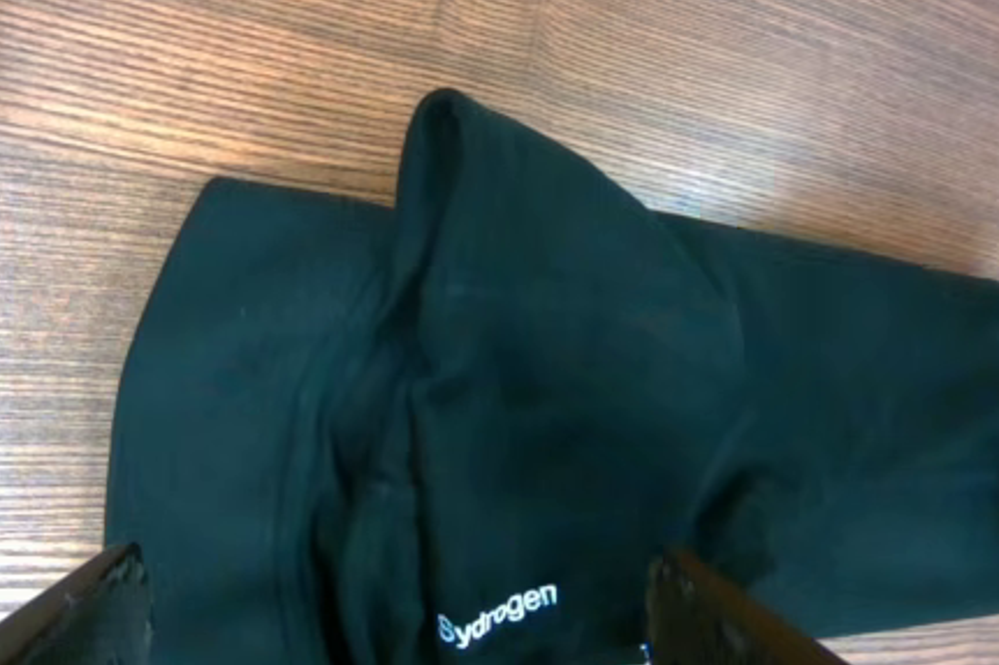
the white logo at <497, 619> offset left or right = Right: 3 cm
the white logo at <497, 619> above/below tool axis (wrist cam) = Down: 14 cm
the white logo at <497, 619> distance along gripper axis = 12 cm
